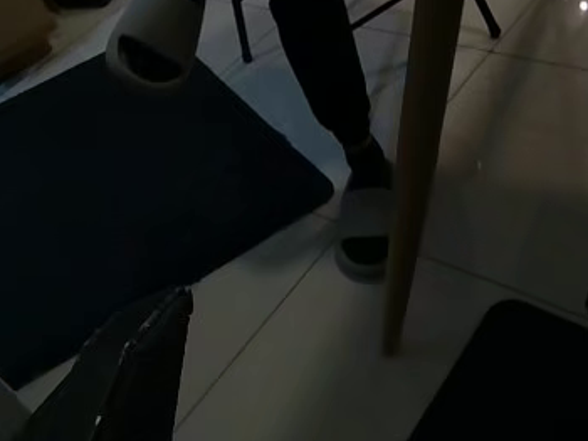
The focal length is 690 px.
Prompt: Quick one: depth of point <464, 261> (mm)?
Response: 1049 millimetres

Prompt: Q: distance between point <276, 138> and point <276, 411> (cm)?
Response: 61.8 centimetres

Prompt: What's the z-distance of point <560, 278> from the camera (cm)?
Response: 97.3 centimetres

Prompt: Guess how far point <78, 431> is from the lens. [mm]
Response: 73 millimetres

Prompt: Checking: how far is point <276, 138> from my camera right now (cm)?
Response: 140.3 centimetres

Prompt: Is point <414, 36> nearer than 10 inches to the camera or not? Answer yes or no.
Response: No

